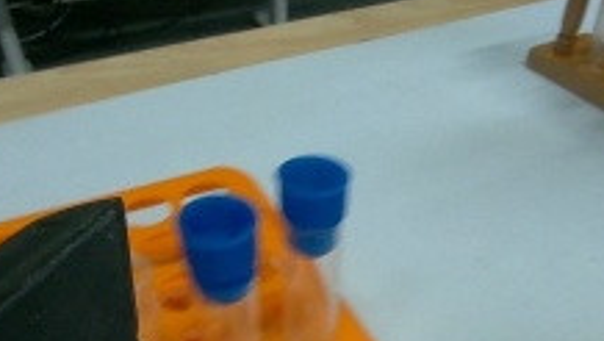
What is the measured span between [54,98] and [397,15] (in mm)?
305

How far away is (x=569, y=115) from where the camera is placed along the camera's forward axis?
1.266 feet

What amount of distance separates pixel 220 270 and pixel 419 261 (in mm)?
172

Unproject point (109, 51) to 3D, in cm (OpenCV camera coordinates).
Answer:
(-54.9, -34.2, 183.1)

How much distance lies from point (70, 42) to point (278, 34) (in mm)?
1514

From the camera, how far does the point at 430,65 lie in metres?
0.44

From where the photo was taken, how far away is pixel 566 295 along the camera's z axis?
0.26 m

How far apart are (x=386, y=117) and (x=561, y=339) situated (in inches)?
7.22

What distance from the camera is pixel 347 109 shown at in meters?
0.39

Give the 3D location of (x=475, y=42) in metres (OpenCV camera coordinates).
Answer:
(0.138, -0.101, 0.472)

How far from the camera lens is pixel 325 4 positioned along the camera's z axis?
220.2 cm

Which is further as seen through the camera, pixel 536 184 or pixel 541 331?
pixel 536 184

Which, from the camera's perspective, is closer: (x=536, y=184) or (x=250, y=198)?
(x=250, y=198)

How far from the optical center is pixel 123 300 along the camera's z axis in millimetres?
85

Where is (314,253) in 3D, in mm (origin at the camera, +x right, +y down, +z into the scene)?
(3, 20, 141)

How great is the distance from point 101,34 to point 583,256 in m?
1.85

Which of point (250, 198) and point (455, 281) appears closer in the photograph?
point (250, 198)

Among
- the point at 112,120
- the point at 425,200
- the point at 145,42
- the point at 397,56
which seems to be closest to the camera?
the point at 425,200

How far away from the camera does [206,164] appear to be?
33.6 cm

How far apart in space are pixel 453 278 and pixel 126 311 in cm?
20.7

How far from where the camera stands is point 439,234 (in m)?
0.29

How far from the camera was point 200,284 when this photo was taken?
12.7 cm

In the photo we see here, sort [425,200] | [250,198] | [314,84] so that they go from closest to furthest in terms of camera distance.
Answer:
1. [250,198]
2. [425,200]
3. [314,84]
